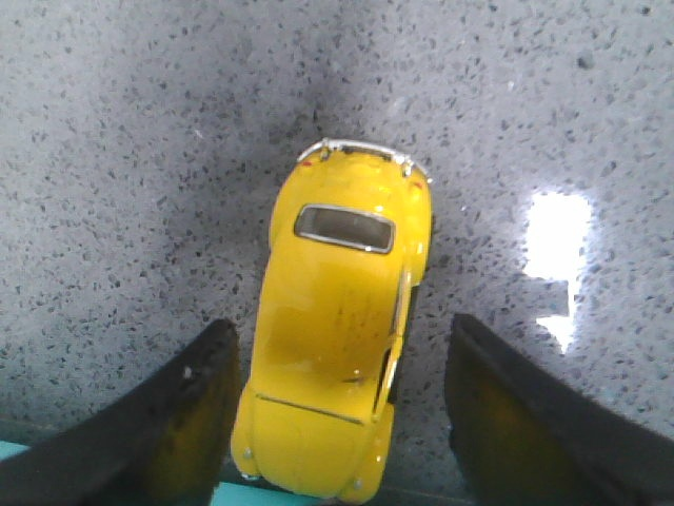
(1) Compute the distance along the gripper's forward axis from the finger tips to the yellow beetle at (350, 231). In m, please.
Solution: About 0.028m
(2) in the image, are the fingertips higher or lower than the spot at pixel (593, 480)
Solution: Higher
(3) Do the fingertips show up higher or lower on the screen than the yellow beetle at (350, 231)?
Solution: Lower
